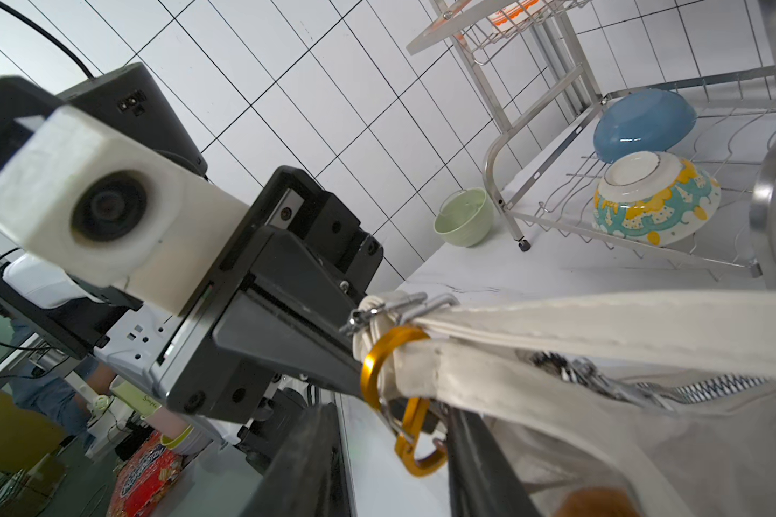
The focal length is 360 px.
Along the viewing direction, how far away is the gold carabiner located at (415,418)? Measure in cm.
9.9
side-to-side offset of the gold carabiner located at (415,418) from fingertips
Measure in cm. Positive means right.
0.7
